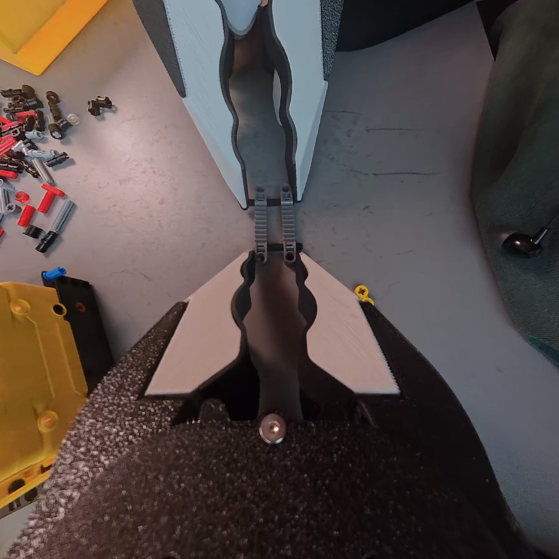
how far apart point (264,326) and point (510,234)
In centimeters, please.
14.9 centimeters.
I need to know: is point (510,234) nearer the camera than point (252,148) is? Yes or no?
Yes.
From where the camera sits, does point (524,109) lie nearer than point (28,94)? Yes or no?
Yes.
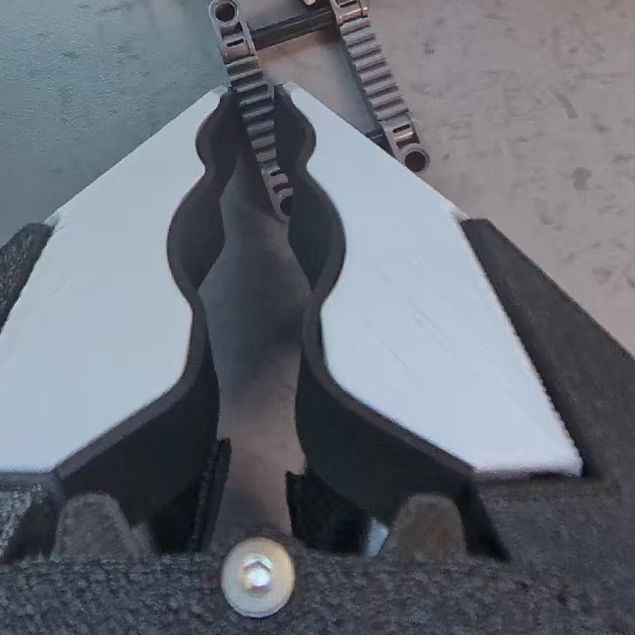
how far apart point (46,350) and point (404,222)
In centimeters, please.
5.1 centimeters.
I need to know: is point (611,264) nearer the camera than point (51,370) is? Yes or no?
No.
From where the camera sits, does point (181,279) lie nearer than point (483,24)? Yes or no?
Yes.
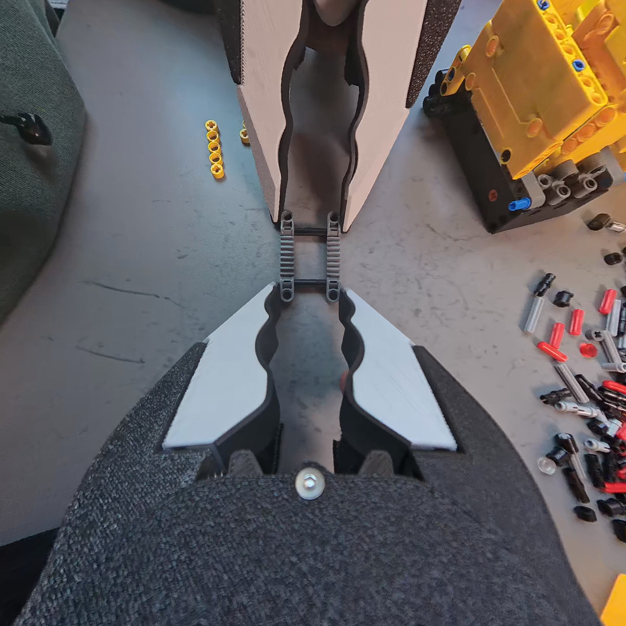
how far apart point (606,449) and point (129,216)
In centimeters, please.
30.1 centimeters.
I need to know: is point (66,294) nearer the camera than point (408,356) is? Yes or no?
No.
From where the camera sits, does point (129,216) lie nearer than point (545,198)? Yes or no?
No.
